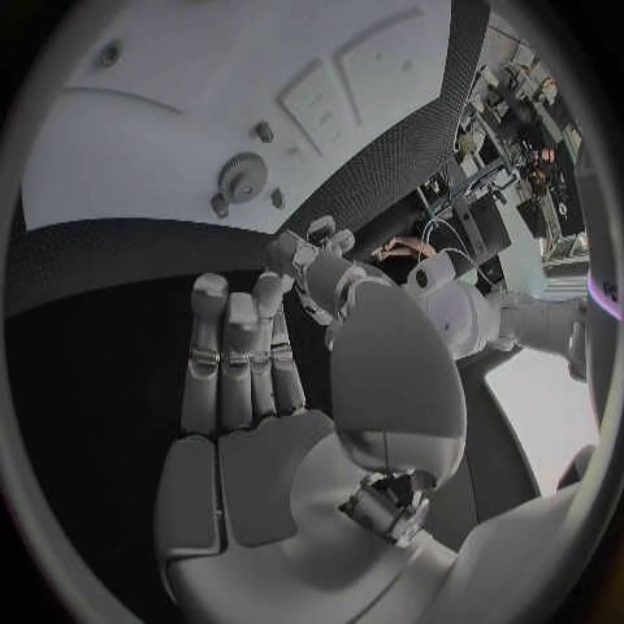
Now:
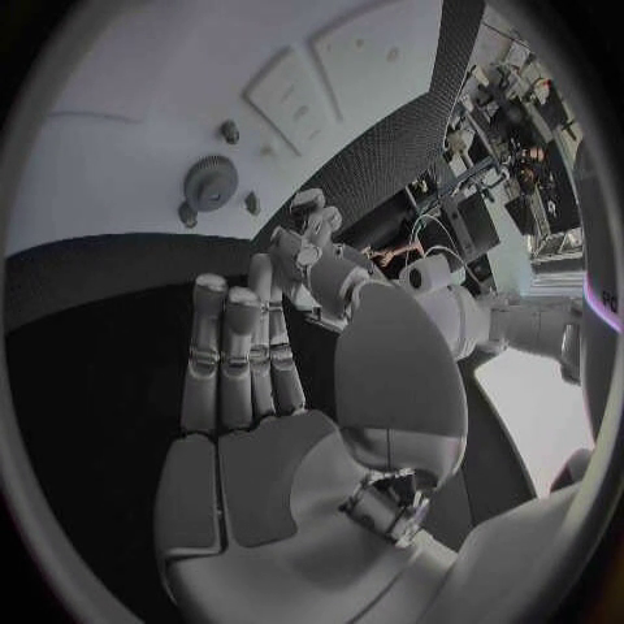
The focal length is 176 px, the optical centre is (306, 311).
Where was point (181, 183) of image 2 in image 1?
[216, 177]
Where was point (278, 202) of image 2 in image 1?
[300, 198]
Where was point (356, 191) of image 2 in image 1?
[371, 191]
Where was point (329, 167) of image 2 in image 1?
[347, 167]
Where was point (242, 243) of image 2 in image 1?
[264, 238]
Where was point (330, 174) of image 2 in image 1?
[348, 175]
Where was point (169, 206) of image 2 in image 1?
[204, 196]
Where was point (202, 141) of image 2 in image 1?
[238, 138]
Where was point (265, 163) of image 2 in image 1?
[292, 162]
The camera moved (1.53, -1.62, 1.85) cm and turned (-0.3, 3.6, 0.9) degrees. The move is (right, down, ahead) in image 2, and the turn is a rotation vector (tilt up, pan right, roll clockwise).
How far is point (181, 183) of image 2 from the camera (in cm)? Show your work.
Match in image 1: (216, 177)
Lens distortion: too large to triangulate
Estimated depth ≈ 13.6 cm
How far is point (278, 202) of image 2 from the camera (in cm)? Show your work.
Match in image 1: (300, 198)
Lens distortion: too large to triangulate
Estimated depth ≈ 27.7 cm
